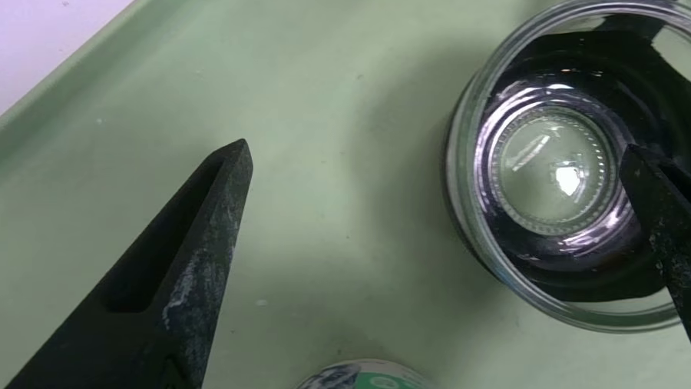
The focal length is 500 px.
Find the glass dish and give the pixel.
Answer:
(613,155)

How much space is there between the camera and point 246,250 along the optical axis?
0.158 metres

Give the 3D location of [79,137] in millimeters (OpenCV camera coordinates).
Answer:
(-82, -18, 162)

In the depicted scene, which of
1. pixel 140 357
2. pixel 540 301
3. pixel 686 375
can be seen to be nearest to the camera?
pixel 140 357

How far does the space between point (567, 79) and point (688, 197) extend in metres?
0.058

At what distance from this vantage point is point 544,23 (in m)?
0.104

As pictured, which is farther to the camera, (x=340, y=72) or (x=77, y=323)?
(x=340, y=72)

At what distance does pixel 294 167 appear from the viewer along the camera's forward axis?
0.518 feet

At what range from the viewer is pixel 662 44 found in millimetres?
113

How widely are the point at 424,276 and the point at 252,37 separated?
93mm

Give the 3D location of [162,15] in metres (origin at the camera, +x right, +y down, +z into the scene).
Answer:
(-0.056, -0.056, 0.158)

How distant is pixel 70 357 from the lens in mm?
72

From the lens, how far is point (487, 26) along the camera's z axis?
0.155 m

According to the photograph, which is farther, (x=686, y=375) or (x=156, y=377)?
(x=686, y=375)

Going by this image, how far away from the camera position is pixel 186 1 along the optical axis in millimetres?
159

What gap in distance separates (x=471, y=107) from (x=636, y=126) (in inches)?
2.61

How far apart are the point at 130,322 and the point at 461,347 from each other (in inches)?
4.18

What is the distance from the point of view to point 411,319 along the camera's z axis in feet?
0.506
